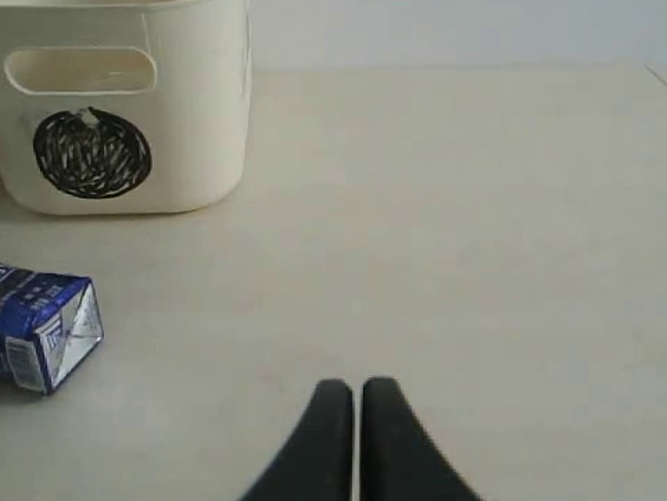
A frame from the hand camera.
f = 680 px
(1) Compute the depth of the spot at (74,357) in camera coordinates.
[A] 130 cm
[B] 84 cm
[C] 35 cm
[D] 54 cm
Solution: [C] 35 cm
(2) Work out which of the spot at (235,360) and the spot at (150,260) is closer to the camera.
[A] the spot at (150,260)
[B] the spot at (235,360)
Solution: [B] the spot at (235,360)
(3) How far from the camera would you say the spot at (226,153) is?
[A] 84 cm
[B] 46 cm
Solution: [B] 46 cm
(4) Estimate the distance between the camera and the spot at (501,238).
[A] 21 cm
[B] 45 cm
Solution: [B] 45 cm
